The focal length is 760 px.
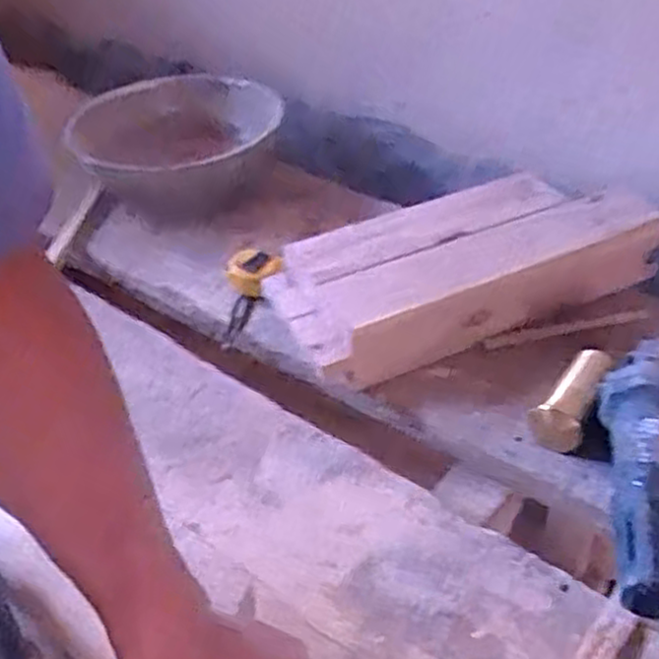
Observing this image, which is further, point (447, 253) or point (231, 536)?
point (447, 253)

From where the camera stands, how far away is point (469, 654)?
0.51m

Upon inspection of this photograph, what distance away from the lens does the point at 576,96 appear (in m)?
0.92

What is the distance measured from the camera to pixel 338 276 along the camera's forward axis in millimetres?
775

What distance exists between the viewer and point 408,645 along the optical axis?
52.2 cm

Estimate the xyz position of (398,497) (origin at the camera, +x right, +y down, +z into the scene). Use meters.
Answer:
(0.060, 0.146, 0.634)

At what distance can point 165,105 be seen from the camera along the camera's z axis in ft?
4.03

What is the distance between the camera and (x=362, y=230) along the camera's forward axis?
32.68 inches

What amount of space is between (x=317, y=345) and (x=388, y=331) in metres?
0.07

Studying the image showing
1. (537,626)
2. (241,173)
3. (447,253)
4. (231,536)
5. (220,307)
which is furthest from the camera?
(241,173)

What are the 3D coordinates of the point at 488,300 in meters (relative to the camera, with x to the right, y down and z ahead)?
(0.166, -0.028, 0.786)

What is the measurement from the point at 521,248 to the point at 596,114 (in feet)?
0.82

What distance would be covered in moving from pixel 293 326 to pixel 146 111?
61.0 cm

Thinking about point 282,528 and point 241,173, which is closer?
point 282,528

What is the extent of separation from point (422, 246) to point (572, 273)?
16.4 cm

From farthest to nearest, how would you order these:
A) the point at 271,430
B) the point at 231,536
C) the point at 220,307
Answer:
1. the point at 220,307
2. the point at 271,430
3. the point at 231,536

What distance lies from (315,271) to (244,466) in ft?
0.74

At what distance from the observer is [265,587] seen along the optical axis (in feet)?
1.86

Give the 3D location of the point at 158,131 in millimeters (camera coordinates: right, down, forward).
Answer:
(-257, -295, 1222)

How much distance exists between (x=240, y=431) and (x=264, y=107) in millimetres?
641

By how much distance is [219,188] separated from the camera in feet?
3.92

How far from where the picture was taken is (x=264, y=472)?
0.67 metres

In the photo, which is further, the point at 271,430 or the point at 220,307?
the point at 220,307
